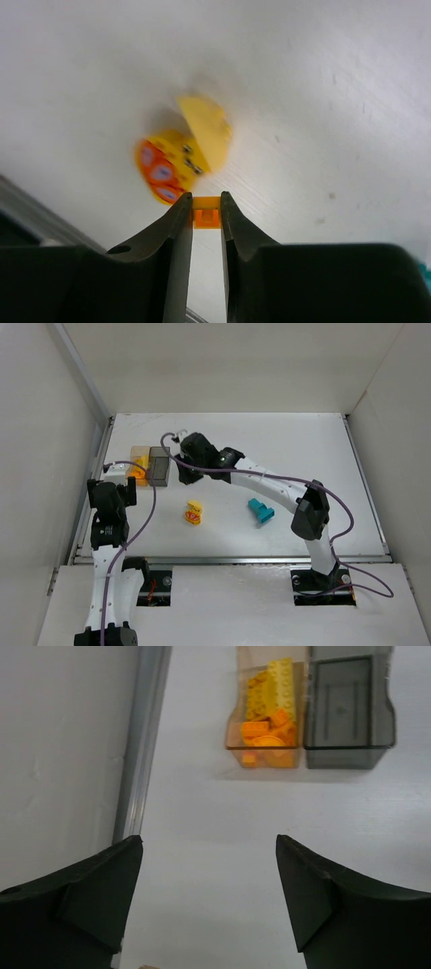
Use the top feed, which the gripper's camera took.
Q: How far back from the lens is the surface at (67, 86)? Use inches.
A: 9.6
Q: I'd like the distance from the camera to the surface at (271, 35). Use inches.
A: 8.0
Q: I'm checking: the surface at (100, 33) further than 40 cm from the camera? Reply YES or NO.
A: NO
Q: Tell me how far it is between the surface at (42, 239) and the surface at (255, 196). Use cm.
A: 25.5
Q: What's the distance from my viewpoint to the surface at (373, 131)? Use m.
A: 0.213
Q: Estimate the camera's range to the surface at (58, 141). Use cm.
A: 26.4
